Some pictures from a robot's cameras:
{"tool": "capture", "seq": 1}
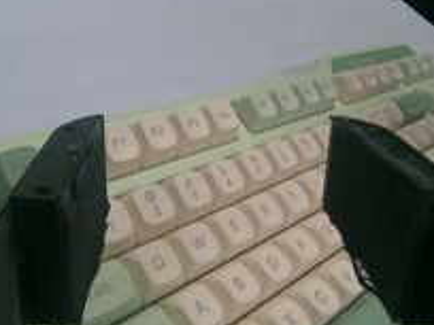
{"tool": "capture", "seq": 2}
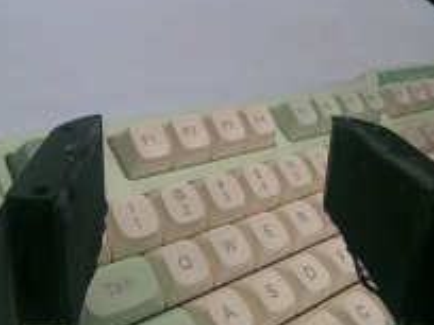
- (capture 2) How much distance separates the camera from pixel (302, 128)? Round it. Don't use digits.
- Eight inches.
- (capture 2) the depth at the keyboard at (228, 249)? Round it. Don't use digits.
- Six inches.
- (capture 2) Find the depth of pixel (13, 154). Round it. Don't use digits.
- Six inches.
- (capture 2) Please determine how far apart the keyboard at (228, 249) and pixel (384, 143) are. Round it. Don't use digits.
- Three inches.
